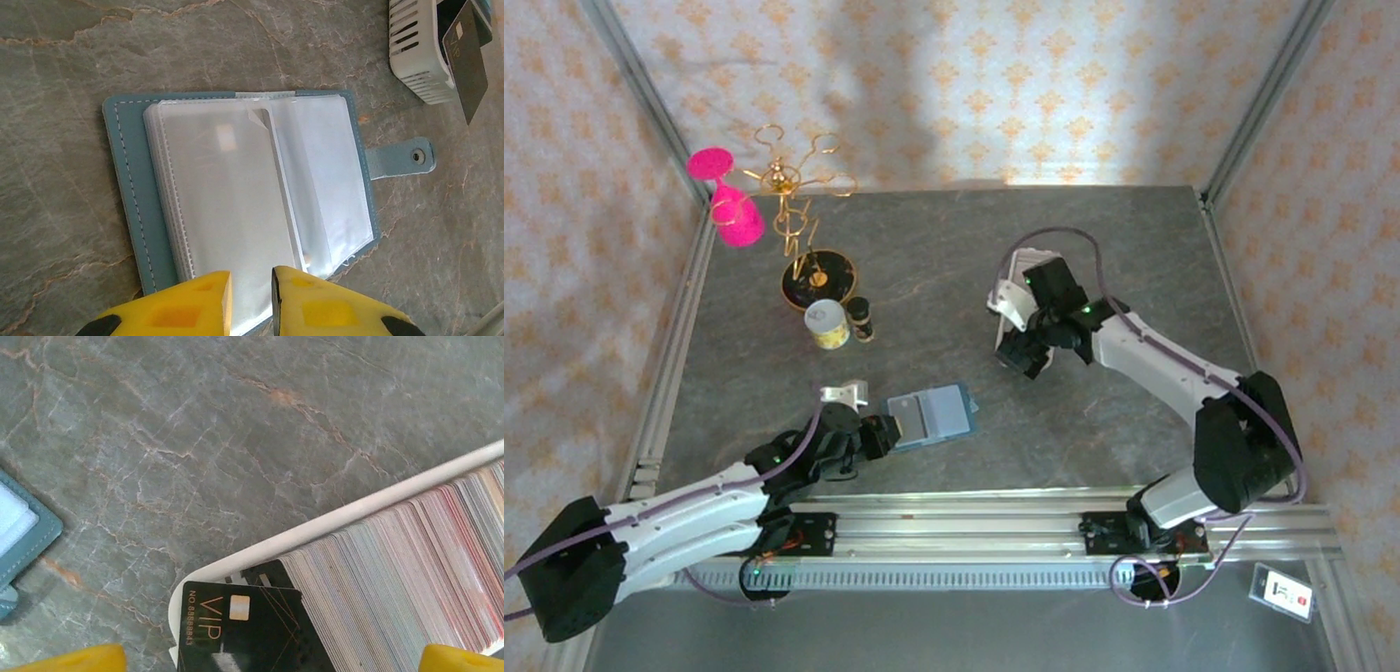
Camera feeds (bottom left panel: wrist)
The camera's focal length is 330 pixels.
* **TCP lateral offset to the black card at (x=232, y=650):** Left by 2 cm.
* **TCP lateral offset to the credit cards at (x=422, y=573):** Right by 7 cm.
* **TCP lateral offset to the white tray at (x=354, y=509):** Right by 4 cm.
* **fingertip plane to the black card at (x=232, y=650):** 4 cm.
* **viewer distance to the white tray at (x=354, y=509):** 17 cm.
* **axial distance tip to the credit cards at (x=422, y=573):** 7 cm.
